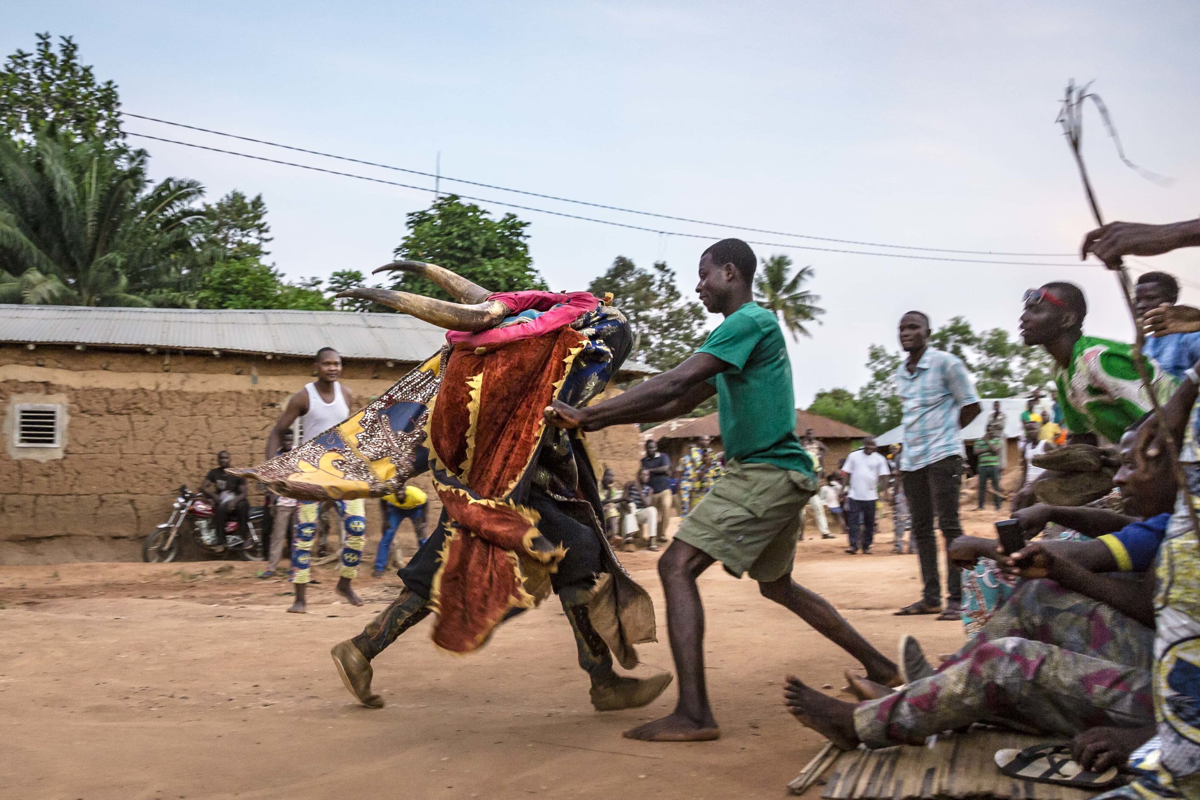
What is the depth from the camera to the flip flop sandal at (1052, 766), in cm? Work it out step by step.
Opposite edges: (994, 758), (1127, 777)
Real span across the view ≈ 37.6 cm
Span in the image = √((1127 − 994)² + (777 − 758)²) = 134 px
Focal length ≈ 1040 px
Depth = focal length × real span ÷ span in the image = 1040 × 37.6 ÷ 134 = 291.8 cm
